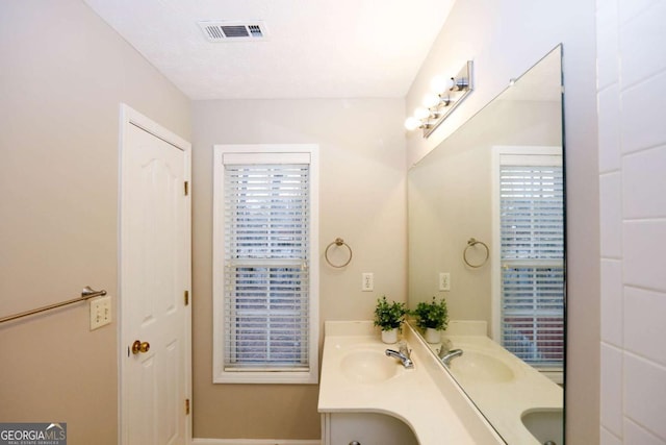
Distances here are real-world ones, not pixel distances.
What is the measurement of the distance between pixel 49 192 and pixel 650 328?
5.36 ft

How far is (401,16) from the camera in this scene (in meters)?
1.24

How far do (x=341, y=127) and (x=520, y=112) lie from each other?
4.43ft

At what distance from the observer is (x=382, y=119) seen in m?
1.99

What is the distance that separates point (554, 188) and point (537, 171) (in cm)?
7

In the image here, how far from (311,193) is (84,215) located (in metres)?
1.19

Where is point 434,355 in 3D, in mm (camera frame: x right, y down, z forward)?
(501, 658, 1394)

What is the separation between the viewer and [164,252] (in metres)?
1.69

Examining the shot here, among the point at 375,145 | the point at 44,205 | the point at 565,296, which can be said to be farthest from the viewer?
the point at 375,145

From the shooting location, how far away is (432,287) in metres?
1.45

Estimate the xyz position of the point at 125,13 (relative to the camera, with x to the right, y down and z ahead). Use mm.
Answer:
(-895, -902, 1217)

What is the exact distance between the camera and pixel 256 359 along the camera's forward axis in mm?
1998

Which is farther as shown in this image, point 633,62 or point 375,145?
point 375,145

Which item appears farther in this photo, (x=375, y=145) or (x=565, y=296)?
(x=375, y=145)

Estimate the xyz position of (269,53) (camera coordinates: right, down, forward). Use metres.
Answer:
(-0.34, -0.90, 1.50)

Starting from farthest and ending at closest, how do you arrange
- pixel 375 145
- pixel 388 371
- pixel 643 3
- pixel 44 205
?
1. pixel 375 145
2. pixel 388 371
3. pixel 44 205
4. pixel 643 3

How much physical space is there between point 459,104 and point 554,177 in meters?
0.64

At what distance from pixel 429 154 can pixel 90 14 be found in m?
1.65

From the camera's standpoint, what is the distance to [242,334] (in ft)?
6.57

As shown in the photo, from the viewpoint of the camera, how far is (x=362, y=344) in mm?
1833

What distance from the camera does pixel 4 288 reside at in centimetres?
87

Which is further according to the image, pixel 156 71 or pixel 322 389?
pixel 156 71

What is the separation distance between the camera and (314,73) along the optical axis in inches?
66.6
